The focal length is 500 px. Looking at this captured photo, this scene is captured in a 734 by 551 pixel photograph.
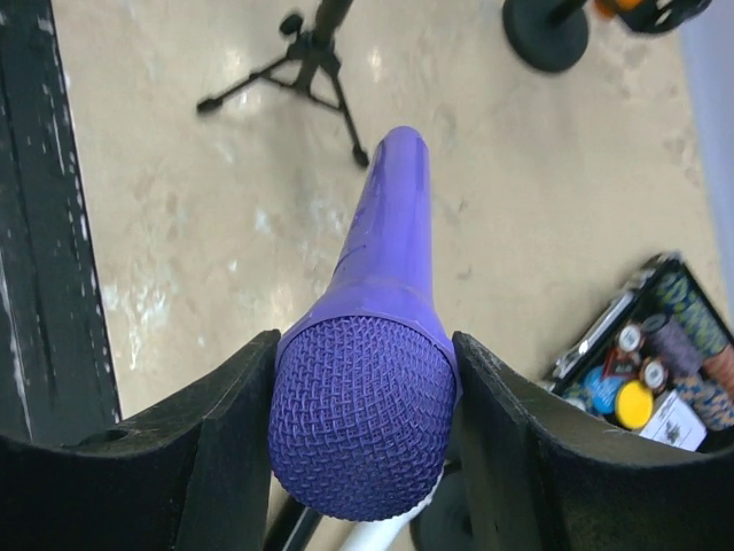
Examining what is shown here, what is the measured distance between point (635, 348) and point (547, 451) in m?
0.551

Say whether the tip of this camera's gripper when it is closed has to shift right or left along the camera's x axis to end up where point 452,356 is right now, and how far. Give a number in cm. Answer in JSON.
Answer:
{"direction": "right", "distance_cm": 2.1}

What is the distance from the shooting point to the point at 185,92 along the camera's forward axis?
443 mm

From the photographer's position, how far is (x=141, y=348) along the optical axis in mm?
416

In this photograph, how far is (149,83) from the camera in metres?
0.435

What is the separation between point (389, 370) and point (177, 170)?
386 millimetres

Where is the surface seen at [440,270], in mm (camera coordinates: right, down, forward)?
(75, -5, 505)

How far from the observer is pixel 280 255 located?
457 mm

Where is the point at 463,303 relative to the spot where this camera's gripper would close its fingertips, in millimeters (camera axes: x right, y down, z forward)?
(99, 1, 362)

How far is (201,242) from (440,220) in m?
0.234

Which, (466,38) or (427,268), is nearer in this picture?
(427,268)

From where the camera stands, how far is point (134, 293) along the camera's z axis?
0.417 meters

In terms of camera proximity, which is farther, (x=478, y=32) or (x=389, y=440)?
(x=478, y=32)

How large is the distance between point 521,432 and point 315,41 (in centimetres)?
36.4

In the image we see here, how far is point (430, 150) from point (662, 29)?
0.219 m

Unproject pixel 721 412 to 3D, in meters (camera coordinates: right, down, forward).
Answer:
(0.400, 0.155, 0.548)

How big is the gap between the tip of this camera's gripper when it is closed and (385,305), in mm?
35

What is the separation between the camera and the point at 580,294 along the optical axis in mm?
555

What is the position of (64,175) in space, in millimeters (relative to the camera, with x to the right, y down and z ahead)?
(-246, -82, 406)

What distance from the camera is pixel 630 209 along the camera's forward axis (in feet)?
1.927

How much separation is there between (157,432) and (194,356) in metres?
0.376

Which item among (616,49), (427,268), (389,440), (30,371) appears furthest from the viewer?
(616,49)

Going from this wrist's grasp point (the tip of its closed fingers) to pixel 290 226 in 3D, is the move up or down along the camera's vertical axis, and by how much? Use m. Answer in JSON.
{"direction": "up", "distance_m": 0.073}

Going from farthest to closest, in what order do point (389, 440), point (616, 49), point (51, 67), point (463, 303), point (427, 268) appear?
point (616, 49), point (463, 303), point (51, 67), point (427, 268), point (389, 440)

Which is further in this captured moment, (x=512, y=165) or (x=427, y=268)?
(x=512, y=165)

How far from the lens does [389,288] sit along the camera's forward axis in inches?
5.09

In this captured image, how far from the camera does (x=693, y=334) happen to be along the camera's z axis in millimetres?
551
